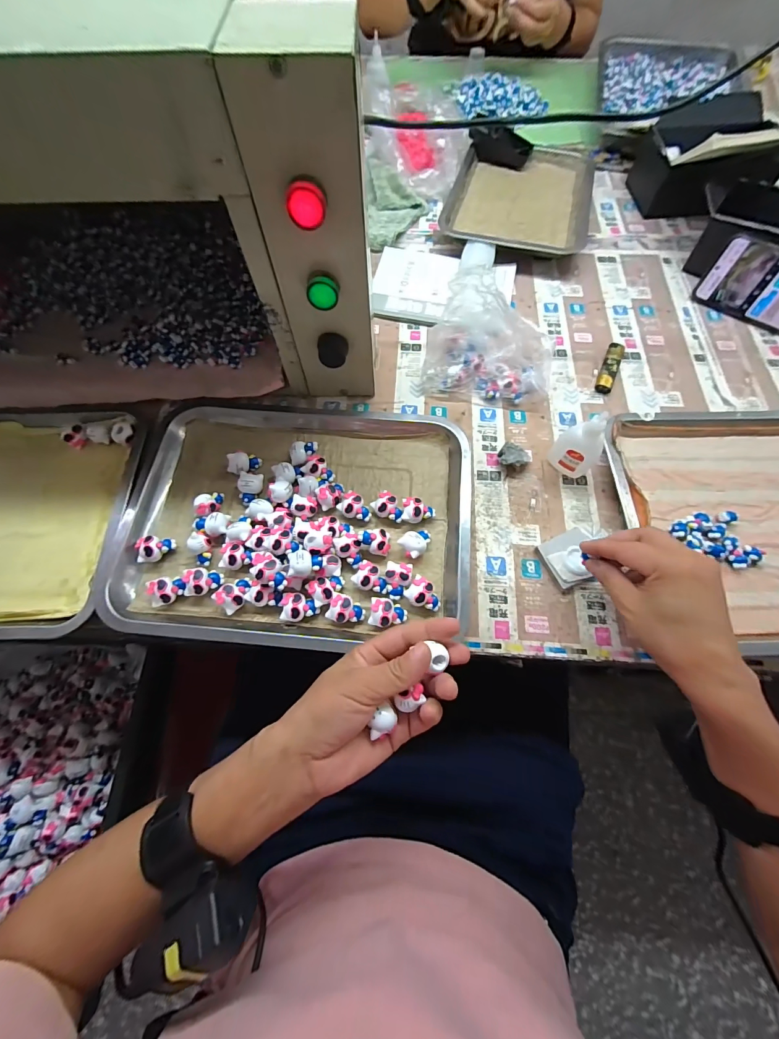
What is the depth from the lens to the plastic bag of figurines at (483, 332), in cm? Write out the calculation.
Opposite edges: (483, 243), (483, 401)
Real span across the line of sight ≈ 18.3 cm
Span in the image = 401 − 243 = 158 px
Focal length ≈ 380 px
Distance from the camera = focal length × real span / span in the image = 380 × 18.3 / 158 = 44.0 cm
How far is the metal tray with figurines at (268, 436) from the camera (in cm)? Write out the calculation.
Opposite edges: (113, 545), (470, 566)
Real span across the line of sight ≈ 37.7 cm
Span in the image = √((470 − 113)² + (566 − 545)²) = 358 px
Distance from the camera = focal length × real span / span in the image = 380 × 37.7 / 358 = 40.0 cm
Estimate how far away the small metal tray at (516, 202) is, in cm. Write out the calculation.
Opposite edges: (444, 203), (591, 202)
Real span across the line of sight ≈ 23.5 cm
Span in the image = √((591 − 444)² + (203 − 202)²) = 147 px
Distance from the camera = focal length × real span / span in the image = 380 × 23.5 / 147 = 60.7 cm
